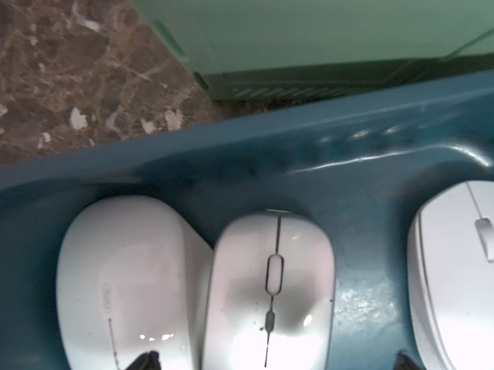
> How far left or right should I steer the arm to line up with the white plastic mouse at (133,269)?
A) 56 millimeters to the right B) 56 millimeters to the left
B
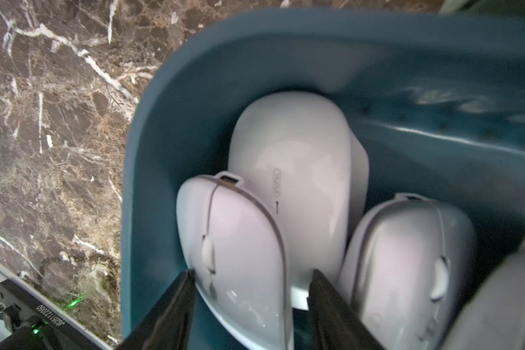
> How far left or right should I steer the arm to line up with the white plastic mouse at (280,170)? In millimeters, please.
12 millimeters to the right
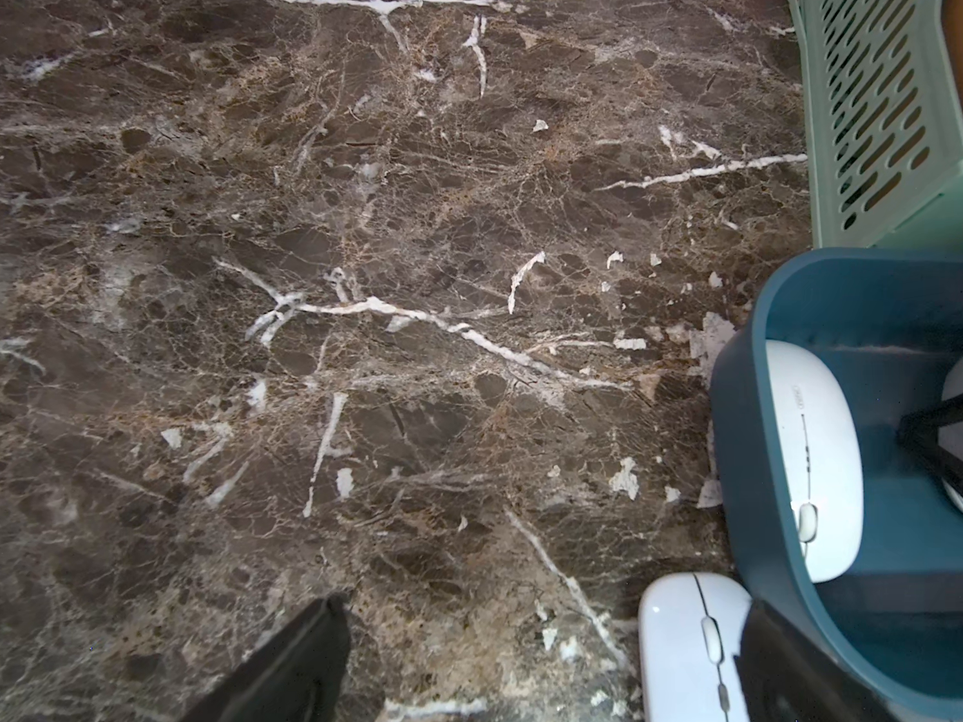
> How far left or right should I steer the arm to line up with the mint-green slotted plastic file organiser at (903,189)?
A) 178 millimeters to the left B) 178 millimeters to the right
B
